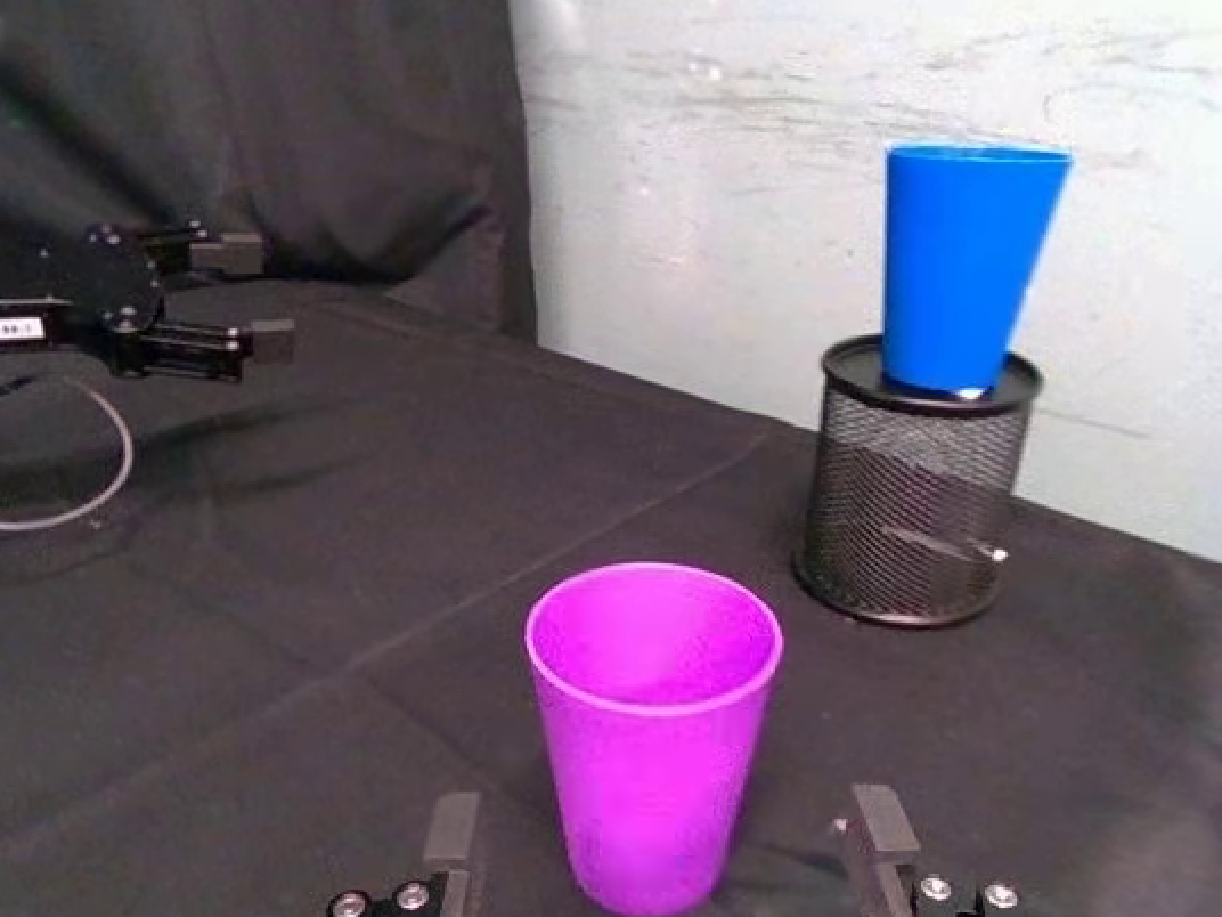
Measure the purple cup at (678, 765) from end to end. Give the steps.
True size ≈ 9.4 cm
Edges: (638, 564), (705, 899)
Size in the image = sqrt((705 - 638)^2 + (899 - 564)^2) = 342 px
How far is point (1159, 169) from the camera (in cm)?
59.3
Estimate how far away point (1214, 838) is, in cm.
26.8
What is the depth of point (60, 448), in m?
0.51
